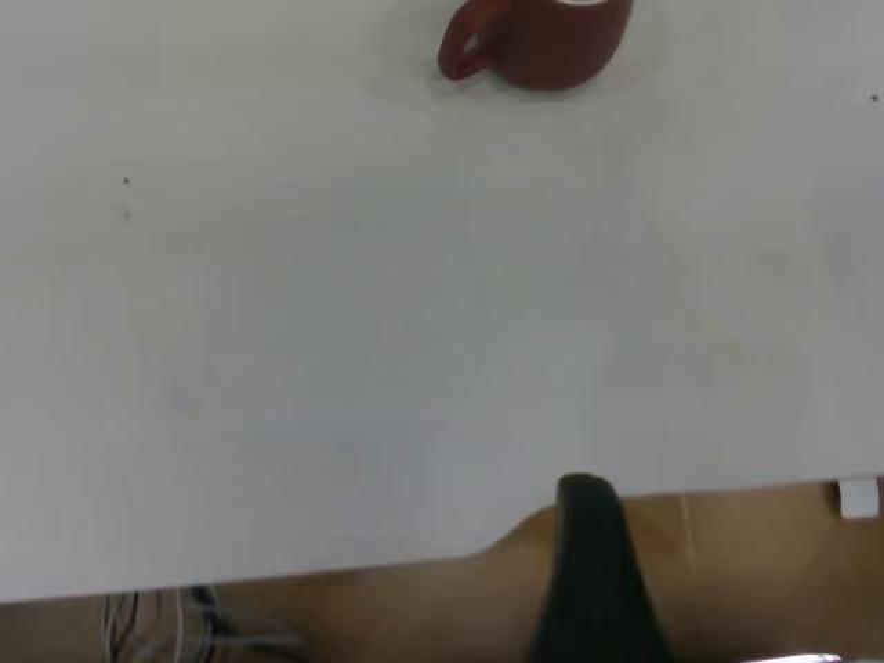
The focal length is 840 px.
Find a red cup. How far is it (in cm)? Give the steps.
Position in the image: (544, 43)
Edges: (441, 45), (618, 45)
Apparent size = 618 − 441 = 177 px
Actual size ≈ 11.0 cm
Distance = focal length × actual size ÷ apparent size = 840 × 11.0 ÷ 177 = 52.2 cm
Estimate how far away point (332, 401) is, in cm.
48.5
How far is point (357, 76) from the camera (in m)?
0.541
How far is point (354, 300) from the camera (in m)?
0.502
